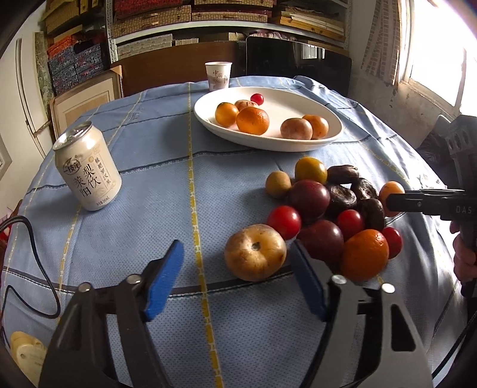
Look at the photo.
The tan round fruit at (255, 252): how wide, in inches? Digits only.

1.7

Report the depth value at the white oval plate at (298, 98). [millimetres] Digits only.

346

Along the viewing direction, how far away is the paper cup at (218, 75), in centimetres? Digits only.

39.8

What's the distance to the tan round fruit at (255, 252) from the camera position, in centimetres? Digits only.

11.9

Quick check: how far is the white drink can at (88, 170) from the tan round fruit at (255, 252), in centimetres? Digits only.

17.1

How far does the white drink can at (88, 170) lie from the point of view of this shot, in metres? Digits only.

0.136

